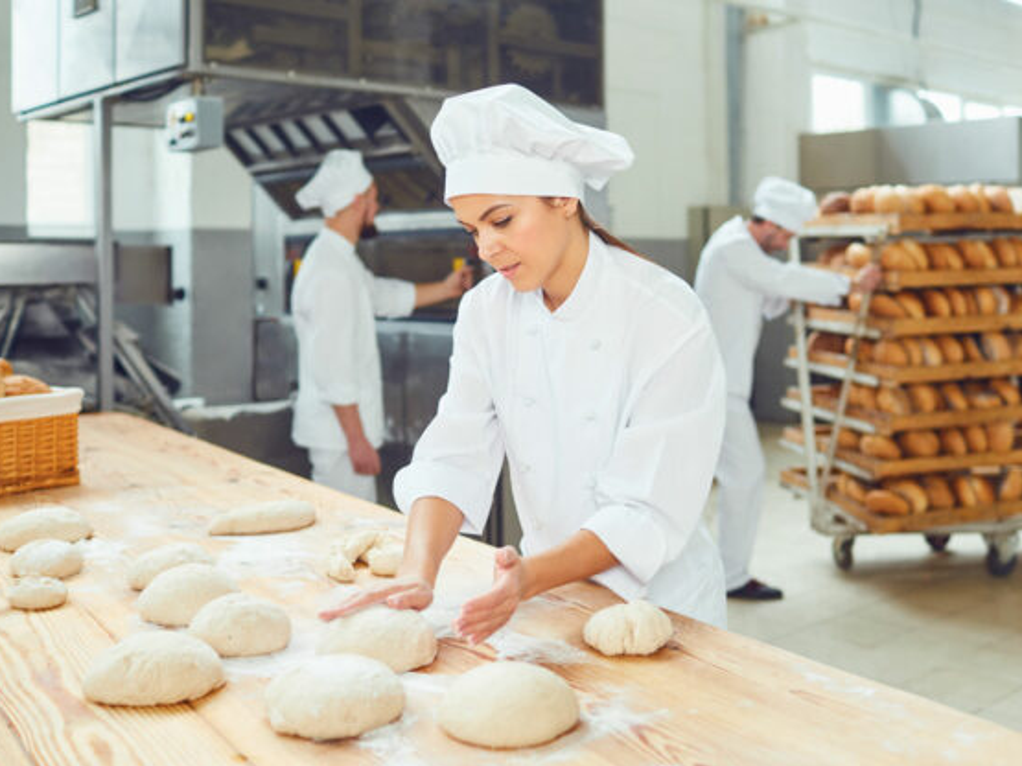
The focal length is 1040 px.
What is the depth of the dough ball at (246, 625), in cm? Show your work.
Opposite edges: (187, 627), (291, 627)
True size ≈ 12.2 cm
Apparent size = 291 − 187 = 104 px
Depth = focal length × true size / apparent size = 1040 × 12.2 / 104 = 122.0 cm
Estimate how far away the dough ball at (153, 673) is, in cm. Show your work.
Opposite edges: (82, 677), (226, 677)
True size ≈ 14.9 cm
Apparent size = 226 − 82 = 144 px
Depth = focal length × true size / apparent size = 1040 × 14.9 / 144 = 107.6 cm
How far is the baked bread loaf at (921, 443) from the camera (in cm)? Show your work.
Opposite edges: (898, 444), (940, 443)
True size ≈ 16.5 cm
Apparent size = √((940 − 898)² + (444 − 443)²) = 42 px
Depth = focal length × true size / apparent size = 1040 × 16.5 / 42 = 408.6 cm
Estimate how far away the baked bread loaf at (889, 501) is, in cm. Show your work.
Opposite edges: (863, 499), (910, 507)
True size ≈ 18.5 cm
Apparent size = √((910 − 863)² + (507 − 499)²) = 48 px
Depth = focal length × true size / apparent size = 1040 × 18.5 / 48 = 400.8 cm
